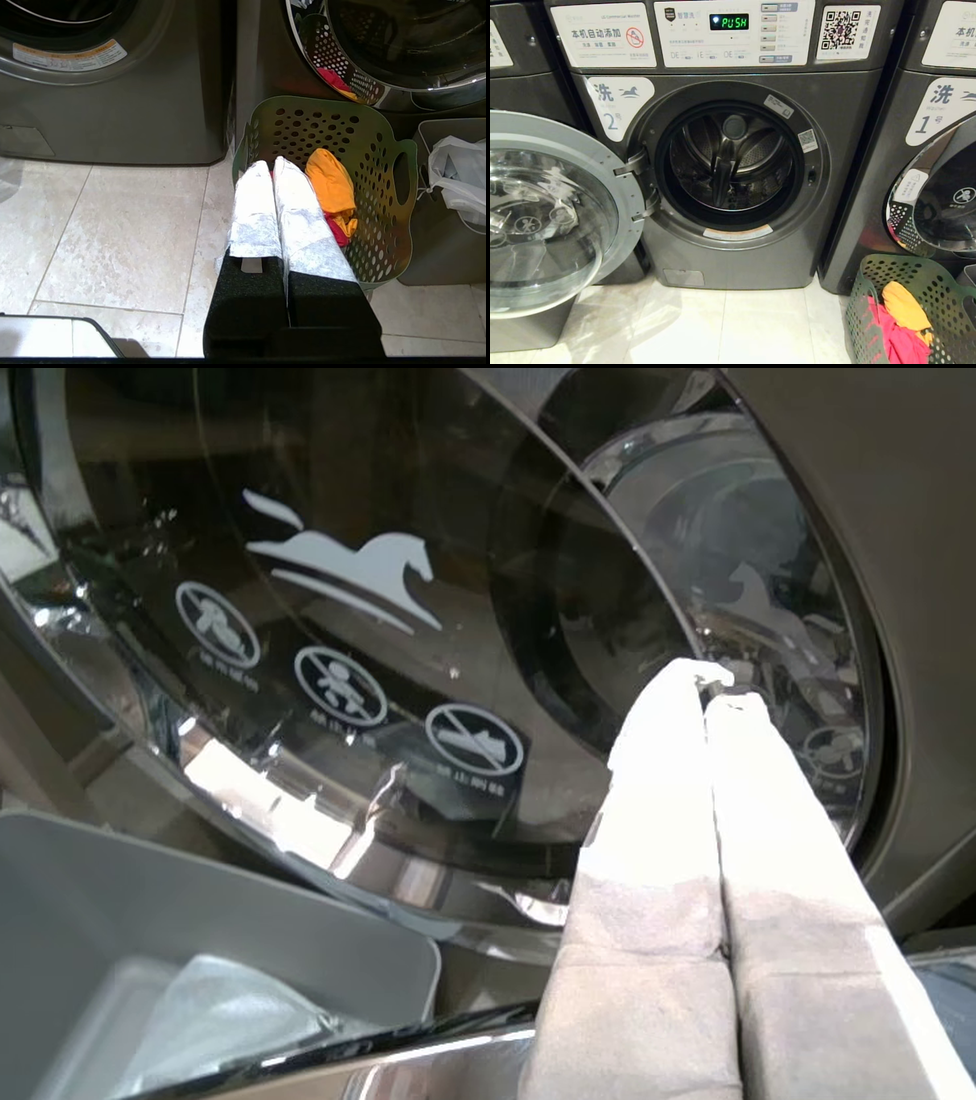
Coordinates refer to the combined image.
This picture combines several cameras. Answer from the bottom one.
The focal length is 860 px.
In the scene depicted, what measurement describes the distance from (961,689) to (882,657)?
2.6cm

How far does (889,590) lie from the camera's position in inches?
8.99

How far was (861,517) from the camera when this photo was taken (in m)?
0.214

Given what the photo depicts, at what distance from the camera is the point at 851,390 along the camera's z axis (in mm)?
188

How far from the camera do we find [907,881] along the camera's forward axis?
342 mm

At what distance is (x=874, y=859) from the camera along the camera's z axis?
0.339m

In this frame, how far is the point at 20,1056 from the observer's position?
0.811 metres

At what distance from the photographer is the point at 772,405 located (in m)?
0.200

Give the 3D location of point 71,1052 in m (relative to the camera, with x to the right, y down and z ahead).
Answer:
(-0.379, 0.295, 0.849)

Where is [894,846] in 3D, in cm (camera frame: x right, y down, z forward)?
(16.4, 4.6, 32.7)

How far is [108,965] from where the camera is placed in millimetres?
858

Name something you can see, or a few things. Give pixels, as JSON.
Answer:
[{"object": "closed chrome-rimmed door", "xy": [306, 575]}]
